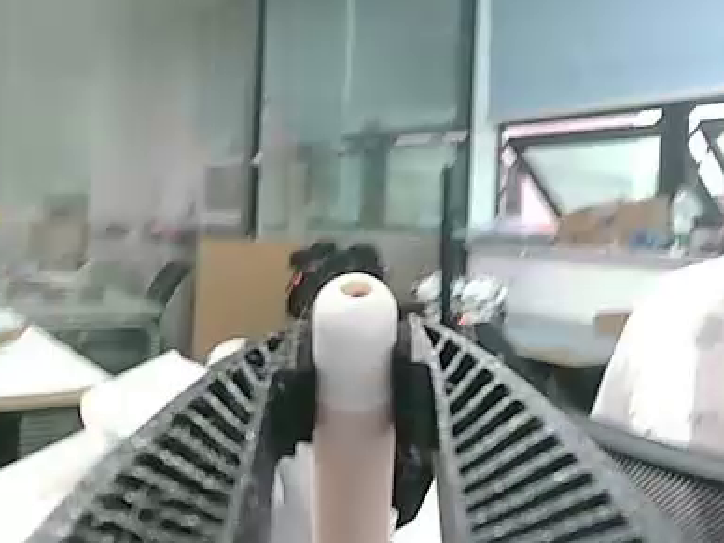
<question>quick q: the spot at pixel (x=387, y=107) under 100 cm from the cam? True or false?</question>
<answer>False</answer>
